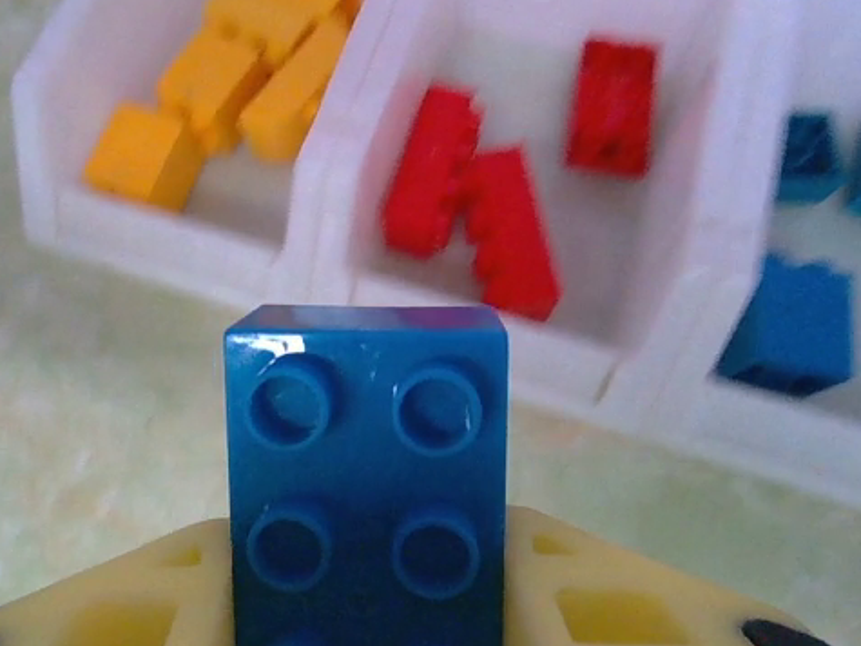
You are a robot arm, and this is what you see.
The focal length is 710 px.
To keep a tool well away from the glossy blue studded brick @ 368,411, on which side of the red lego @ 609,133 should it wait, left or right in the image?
Right.
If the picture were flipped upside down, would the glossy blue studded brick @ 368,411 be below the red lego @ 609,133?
No.
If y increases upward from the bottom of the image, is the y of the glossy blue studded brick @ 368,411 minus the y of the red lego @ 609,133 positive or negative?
Negative.
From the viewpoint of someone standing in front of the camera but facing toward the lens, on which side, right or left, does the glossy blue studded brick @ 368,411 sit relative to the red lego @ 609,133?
Right.
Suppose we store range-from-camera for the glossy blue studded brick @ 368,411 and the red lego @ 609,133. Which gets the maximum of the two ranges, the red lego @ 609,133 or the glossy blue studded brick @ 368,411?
The red lego.
